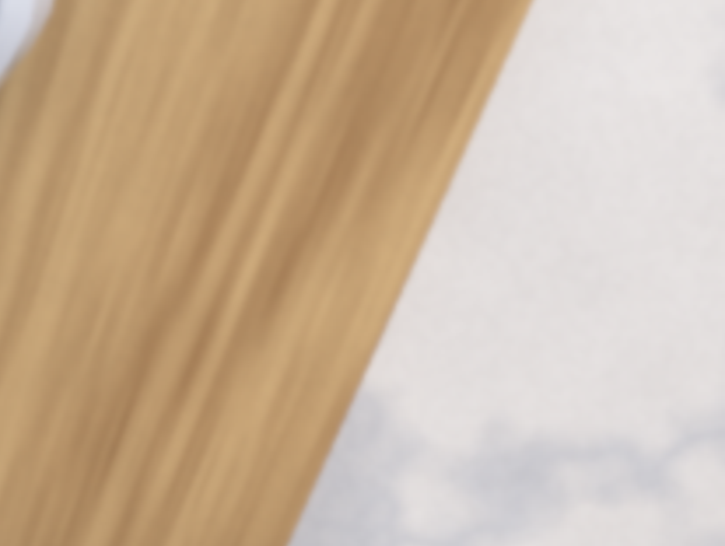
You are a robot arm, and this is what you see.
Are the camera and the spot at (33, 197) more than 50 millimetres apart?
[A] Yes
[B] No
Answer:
[A] Yes
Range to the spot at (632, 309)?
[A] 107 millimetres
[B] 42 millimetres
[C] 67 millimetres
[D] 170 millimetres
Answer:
[A] 107 millimetres
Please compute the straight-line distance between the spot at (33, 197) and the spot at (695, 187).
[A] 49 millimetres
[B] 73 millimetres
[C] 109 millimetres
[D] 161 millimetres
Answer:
[A] 49 millimetres
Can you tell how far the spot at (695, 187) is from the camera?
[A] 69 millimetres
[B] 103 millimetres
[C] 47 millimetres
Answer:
[B] 103 millimetres
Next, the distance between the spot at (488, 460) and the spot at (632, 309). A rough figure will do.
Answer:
17 millimetres
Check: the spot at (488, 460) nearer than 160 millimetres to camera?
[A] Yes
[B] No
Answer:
[A] Yes
